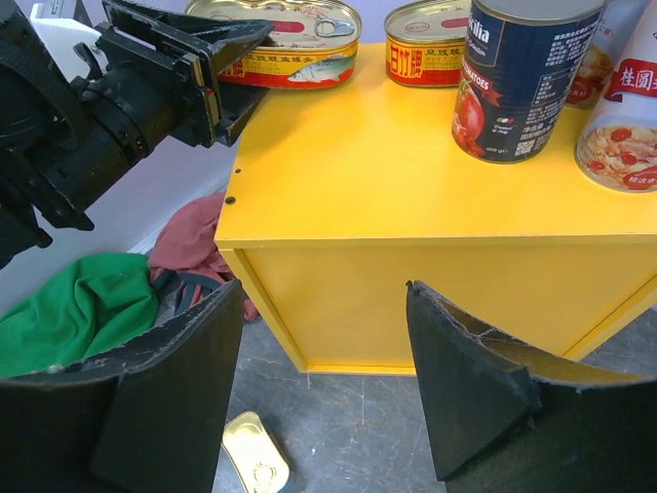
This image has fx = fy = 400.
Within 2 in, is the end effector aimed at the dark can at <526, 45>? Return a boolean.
false
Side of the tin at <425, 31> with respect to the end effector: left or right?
Right.
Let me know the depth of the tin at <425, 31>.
13.1 in or so.
